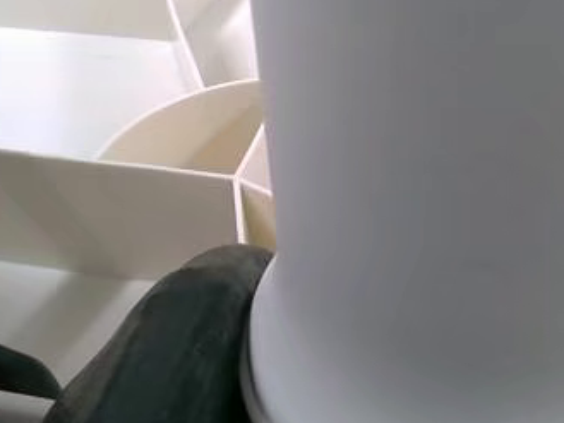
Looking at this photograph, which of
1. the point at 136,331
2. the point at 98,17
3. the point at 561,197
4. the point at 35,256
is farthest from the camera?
the point at 98,17

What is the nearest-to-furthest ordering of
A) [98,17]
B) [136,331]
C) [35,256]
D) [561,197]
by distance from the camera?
[561,197] → [136,331] → [35,256] → [98,17]

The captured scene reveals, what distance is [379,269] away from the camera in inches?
2.12

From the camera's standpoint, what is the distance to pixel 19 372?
122 millimetres

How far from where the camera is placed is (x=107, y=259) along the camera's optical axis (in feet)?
0.637

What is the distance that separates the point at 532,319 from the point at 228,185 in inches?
4.46

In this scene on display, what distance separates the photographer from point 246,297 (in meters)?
0.075

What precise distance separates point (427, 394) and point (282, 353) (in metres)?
0.014

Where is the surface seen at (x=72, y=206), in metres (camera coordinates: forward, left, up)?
(0.180, 0.051, 0.001)

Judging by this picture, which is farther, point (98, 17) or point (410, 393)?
point (98, 17)

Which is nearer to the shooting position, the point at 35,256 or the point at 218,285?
the point at 218,285

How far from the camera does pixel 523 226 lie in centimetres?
4.9

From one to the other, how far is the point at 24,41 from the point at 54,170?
128mm

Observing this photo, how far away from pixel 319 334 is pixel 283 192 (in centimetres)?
1.3

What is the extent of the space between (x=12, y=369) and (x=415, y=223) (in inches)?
3.63

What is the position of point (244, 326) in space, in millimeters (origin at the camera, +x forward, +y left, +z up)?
(72, 4, -12)

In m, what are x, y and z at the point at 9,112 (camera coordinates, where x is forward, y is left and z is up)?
(0.246, 0.090, 0.033)

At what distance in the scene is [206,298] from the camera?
0.239 feet

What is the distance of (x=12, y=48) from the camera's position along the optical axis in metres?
0.274

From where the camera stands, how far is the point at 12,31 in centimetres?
28.3

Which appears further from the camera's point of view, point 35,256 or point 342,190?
point 35,256

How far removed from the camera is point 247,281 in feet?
0.252

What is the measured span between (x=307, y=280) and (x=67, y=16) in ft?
0.825
